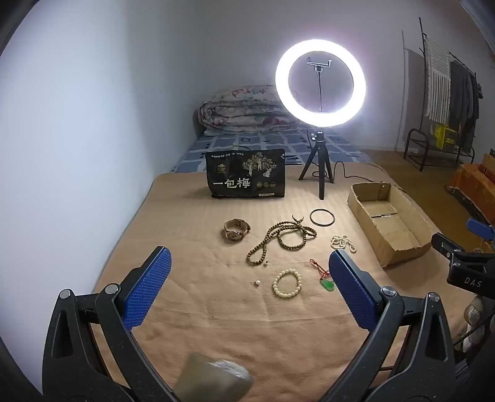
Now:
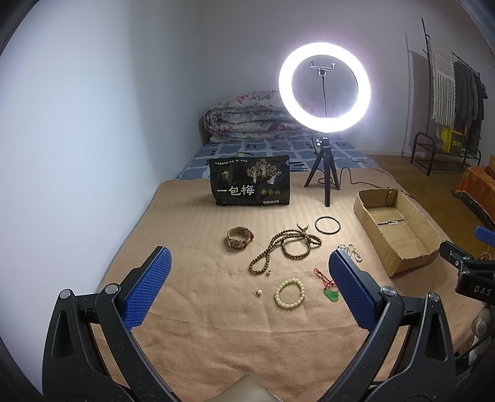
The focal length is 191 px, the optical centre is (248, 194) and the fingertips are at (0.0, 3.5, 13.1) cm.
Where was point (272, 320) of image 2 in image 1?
[270, 309]
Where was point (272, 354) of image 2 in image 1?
[272, 342]
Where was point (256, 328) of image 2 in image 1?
[255, 317]
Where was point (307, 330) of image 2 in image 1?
[304, 319]
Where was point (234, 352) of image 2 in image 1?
[234, 341]
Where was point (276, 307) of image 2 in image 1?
[274, 296]
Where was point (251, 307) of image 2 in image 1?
[250, 297]
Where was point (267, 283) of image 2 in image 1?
[265, 274]
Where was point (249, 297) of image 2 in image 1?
[248, 287]
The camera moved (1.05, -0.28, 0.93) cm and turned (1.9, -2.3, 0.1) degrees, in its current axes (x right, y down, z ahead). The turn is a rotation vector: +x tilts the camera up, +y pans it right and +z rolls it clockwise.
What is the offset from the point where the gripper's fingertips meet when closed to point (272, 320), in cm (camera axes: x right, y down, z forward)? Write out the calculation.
Match in image 1: (270, 309)
Lens distortion: too large to triangulate
Depth ≈ 27.4 cm
Right of the camera ≈ 4.1 cm
Down from the camera ≈ 21.7 cm
From the fingertips = (right, down, depth) - fingertips = (4.1, 21.7, 27.4) - (0.0, 3.5, 13.1) = (4.1, 18.2, 14.3) cm
Would the fingertips close on that exact spot? no
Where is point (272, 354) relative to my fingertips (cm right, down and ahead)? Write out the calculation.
Match in image 1: (272, 342)
Lens distortion: too large to triangulate
Depth ≈ 21.9 cm
Right of the camera ≈ 3.8 cm
Down from the camera ≈ 25.0 cm
From the fingertips = (right, down, depth) - fingertips = (3.8, 25.0, 21.9) - (0.0, 3.5, 13.1) = (3.8, 21.5, 8.8) cm
Would the fingertips close on that exact spot? no
